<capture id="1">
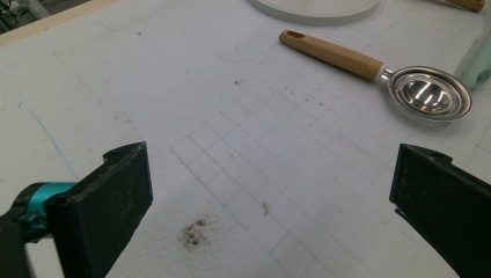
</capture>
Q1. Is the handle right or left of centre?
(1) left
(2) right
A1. 2

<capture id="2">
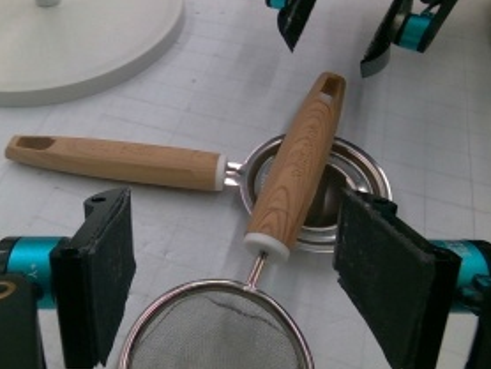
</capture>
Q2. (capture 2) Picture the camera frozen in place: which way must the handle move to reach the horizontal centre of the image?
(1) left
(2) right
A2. 2

